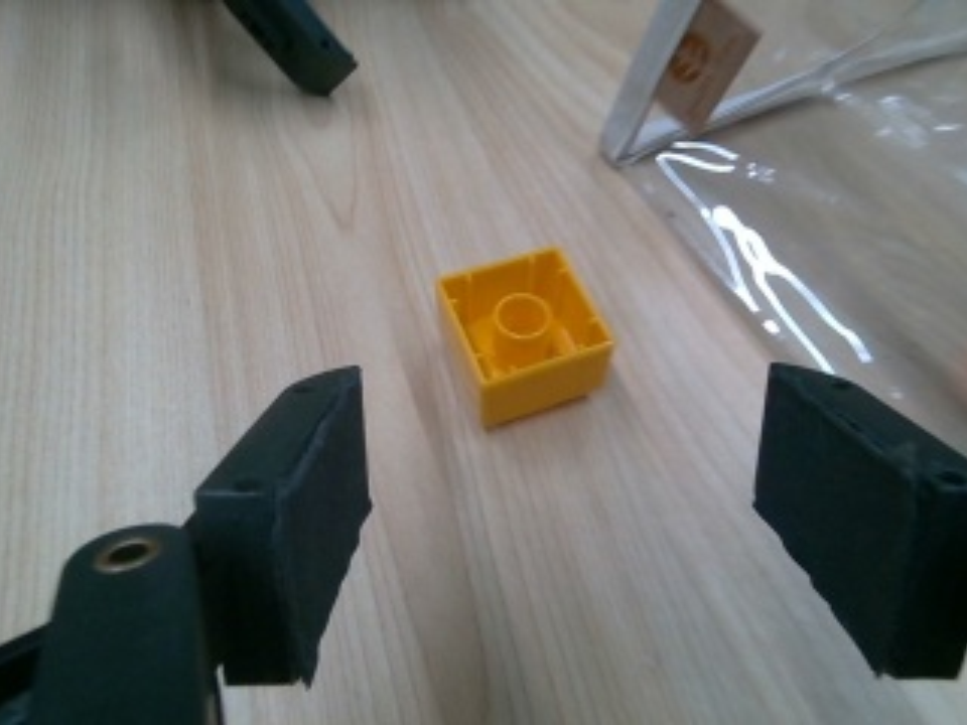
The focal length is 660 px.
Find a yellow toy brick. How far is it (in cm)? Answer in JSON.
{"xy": [524, 318], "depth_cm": 15.4}
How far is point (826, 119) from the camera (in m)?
0.227
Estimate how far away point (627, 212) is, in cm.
20.0
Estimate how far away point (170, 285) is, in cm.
17.8
